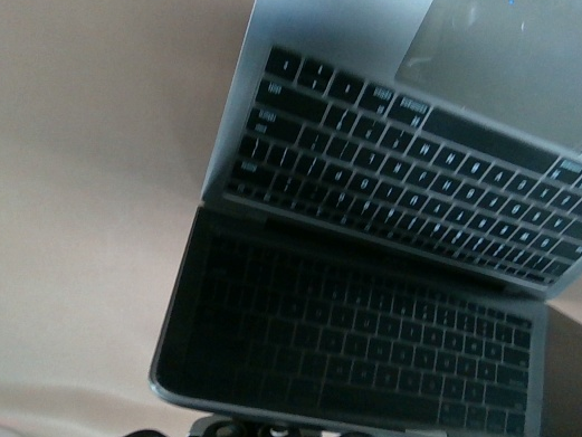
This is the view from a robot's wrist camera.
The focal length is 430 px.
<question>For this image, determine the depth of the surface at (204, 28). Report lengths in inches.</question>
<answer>About 9.3 in.</answer>
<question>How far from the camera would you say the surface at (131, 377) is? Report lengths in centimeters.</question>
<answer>Around 44.4 cm.</answer>
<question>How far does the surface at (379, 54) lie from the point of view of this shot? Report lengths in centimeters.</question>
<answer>About 24.1 cm.</answer>
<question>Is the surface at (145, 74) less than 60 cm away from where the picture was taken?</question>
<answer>yes</answer>
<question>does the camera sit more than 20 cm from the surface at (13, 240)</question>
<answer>yes</answer>
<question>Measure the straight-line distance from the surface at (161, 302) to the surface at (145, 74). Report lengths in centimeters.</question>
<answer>About 20.0 cm apart.</answer>
